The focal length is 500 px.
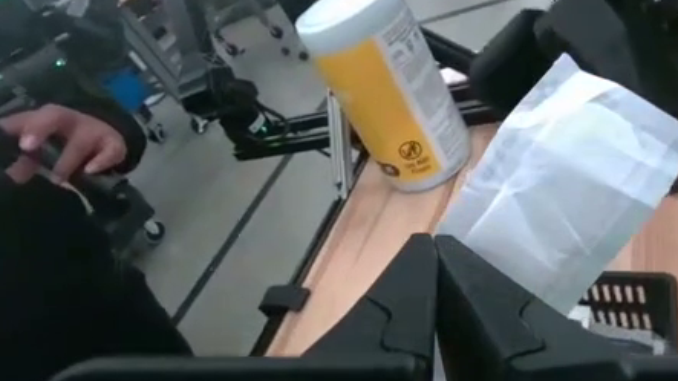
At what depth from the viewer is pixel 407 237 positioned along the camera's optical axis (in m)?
0.504

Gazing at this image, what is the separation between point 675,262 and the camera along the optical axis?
13.26 inches

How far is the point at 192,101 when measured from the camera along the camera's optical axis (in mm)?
756

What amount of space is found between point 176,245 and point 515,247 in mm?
2617

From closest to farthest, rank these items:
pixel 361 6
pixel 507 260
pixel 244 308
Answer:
1. pixel 507 260
2. pixel 361 6
3. pixel 244 308

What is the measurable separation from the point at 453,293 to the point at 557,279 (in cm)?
4.7

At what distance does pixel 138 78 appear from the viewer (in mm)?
3666

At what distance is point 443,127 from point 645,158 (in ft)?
1.298

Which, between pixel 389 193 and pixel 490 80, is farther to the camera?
pixel 389 193

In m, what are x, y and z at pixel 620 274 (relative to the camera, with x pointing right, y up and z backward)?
(0.178, -0.053, -0.296)

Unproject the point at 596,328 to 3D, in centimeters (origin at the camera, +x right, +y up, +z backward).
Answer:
(17.4, -9.3, -31.9)

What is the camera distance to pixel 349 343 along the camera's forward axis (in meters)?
0.061

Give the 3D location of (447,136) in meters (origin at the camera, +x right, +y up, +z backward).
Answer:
(0.116, 0.057, -0.512)

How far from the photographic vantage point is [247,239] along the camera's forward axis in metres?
2.298

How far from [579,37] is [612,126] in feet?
0.253

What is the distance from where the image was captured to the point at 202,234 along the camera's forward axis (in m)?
2.529

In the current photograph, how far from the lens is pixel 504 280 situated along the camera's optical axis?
78mm

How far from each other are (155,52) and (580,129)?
3542 mm

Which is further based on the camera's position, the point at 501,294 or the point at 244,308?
the point at 244,308

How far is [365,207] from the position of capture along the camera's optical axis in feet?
1.887

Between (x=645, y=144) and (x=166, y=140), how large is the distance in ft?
13.579

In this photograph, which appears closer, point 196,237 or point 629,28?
point 629,28

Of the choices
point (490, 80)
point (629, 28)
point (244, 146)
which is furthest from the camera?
point (244, 146)
